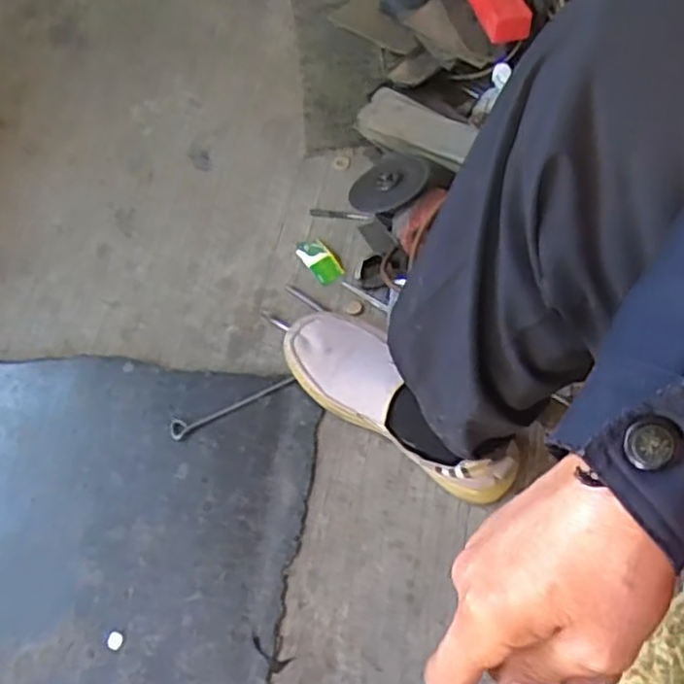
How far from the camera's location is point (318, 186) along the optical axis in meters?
0.828

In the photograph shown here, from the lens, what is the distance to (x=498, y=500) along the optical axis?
0.670 meters

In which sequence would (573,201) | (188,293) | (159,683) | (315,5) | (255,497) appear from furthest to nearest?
(315,5), (188,293), (255,497), (159,683), (573,201)

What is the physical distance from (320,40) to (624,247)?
2.158ft

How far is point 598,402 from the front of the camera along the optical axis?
28.8 centimetres

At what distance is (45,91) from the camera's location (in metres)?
0.905

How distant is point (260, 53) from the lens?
0.889 m

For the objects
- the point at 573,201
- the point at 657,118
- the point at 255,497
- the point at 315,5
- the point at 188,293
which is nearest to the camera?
the point at 657,118

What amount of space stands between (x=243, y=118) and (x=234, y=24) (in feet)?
0.476

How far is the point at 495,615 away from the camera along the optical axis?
276 millimetres

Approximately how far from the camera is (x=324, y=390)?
26.89 inches

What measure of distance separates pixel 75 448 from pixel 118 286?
191 mm

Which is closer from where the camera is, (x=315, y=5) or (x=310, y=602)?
(x=310, y=602)

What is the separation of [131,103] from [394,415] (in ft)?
1.805

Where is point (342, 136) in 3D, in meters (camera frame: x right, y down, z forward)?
(0.001, -0.242, 0.839)

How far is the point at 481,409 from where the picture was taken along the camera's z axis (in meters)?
0.524

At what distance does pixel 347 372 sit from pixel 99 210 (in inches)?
15.13

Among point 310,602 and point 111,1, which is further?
point 111,1

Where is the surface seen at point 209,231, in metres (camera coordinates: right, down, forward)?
(-0.154, -0.128, 0.826)

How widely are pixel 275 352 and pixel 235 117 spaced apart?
0.301 meters

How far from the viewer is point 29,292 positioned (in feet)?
2.674

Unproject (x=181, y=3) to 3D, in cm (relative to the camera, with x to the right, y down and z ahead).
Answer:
(-21.0, -44.3, 92.9)

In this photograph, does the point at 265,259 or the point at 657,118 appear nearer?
the point at 657,118
